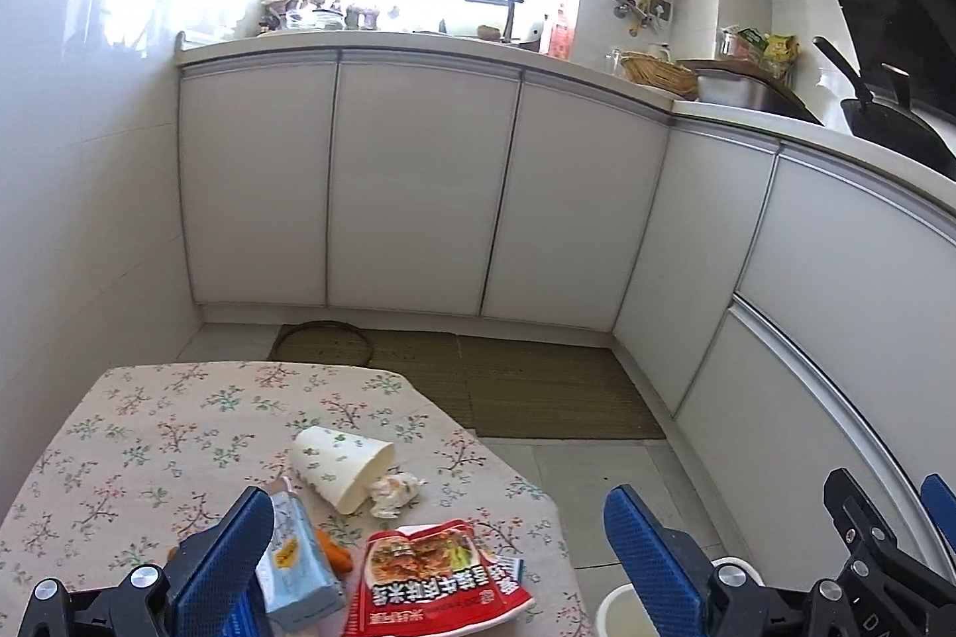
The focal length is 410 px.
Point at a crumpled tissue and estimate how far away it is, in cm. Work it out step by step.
Location: (395, 492)
Opposite edges: (371, 513), (412, 474)
Size in the image = √((412 − 371)² + (513 − 474)²) = 57 px
Actual size ≈ 5.3 cm
Distance from the camera = focal length × actual size ÷ size in the image = 410 × 5.3 ÷ 57 = 38.1 cm
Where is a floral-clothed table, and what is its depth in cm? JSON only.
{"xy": [130, 436], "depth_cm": 36.3}
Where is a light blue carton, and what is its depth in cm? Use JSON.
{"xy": [299, 565], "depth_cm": 24.0}
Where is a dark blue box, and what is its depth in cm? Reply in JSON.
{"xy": [243, 635], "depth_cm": 19.9}
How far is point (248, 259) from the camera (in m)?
0.919
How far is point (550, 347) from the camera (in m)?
1.145
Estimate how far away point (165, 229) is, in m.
0.764
